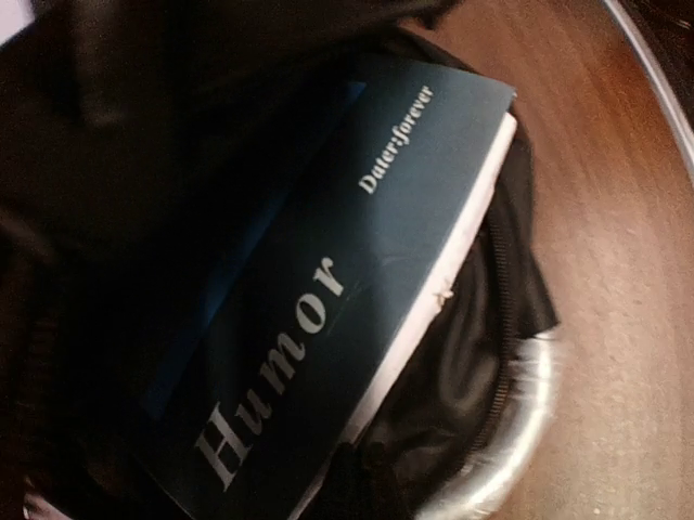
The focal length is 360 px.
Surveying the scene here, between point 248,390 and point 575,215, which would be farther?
point 575,215

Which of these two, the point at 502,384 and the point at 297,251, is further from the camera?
the point at 502,384

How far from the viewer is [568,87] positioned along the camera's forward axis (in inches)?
6.15

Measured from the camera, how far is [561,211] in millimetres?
149

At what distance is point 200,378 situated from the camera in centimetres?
10.6

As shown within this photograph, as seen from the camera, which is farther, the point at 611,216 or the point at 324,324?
the point at 611,216

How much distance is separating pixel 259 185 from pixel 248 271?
31 millimetres

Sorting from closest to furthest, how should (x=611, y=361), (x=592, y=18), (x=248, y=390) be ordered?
(x=248, y=390), (x=611, y=361), (x=592, y=18)

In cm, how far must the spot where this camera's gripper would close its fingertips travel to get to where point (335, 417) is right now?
1.6

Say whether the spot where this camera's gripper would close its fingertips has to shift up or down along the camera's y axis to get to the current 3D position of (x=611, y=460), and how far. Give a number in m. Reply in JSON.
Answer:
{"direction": "down", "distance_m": 0.031}

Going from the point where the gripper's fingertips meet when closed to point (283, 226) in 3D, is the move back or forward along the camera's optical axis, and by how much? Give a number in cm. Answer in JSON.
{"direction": "forward", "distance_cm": 2.3}

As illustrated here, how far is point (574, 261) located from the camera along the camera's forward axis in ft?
0.468

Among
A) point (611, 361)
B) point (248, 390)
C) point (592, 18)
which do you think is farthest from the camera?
point (592, 18)

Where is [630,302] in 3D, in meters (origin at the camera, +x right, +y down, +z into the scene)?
(0.121, 0.014, 0.130)

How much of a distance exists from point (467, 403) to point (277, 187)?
11.4cm

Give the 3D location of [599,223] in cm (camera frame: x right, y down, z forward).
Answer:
(11.1, -2.2, 14.1)

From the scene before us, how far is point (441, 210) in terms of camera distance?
0.105 metres

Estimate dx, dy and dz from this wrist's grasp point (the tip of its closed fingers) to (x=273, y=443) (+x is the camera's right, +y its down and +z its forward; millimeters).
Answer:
(-24, -5, 0)

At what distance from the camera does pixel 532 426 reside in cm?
13.6

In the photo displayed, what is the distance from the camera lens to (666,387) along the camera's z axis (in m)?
0.116

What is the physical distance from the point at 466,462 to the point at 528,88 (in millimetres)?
190

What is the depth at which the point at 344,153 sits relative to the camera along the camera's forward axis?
0.391ft

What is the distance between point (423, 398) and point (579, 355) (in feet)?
0.232

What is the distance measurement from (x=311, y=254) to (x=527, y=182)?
108 mm

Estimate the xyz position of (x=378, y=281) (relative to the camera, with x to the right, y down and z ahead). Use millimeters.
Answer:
(6, 3, 102)

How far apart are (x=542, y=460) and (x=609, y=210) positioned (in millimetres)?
117

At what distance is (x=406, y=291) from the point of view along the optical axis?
0.326ft
